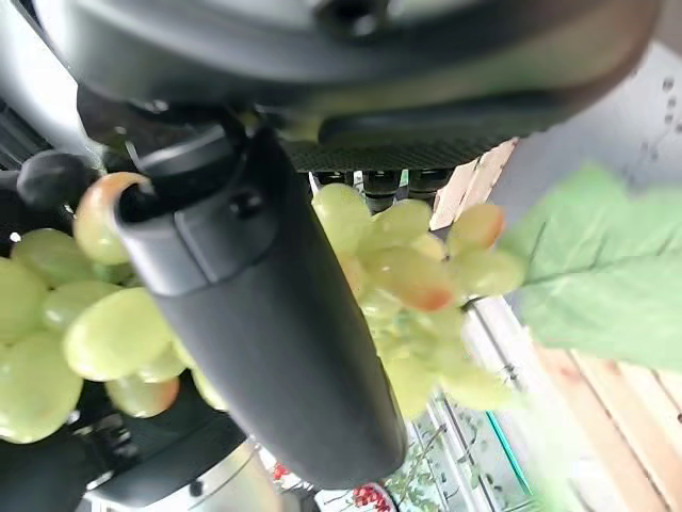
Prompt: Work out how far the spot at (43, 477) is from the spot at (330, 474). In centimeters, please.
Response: 9.7 centimeters

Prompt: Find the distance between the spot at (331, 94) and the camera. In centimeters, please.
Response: 4.8 centimeters

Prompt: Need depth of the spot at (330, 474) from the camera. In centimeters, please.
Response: 7.7 centimeters

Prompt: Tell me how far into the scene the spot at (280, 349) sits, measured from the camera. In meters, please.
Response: 0.061 meters

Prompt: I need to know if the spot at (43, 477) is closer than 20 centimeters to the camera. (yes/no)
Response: Yes

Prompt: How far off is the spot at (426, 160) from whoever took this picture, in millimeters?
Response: 84 millimeters

